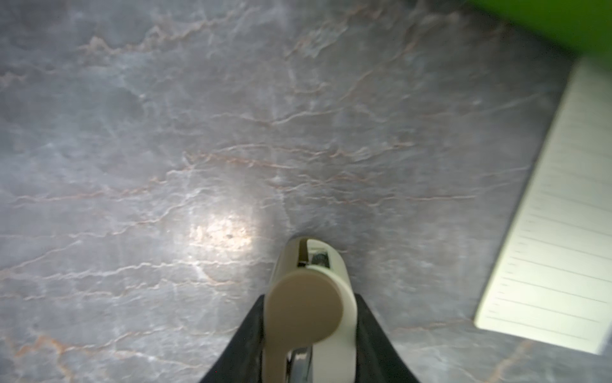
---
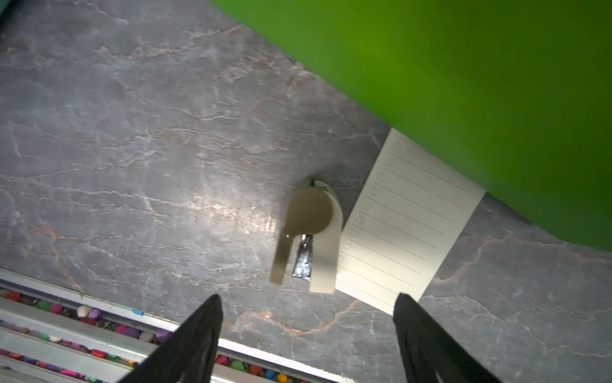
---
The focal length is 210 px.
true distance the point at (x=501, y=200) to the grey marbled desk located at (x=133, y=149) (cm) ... 25.1
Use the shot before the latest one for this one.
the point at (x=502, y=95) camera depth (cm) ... 8.8
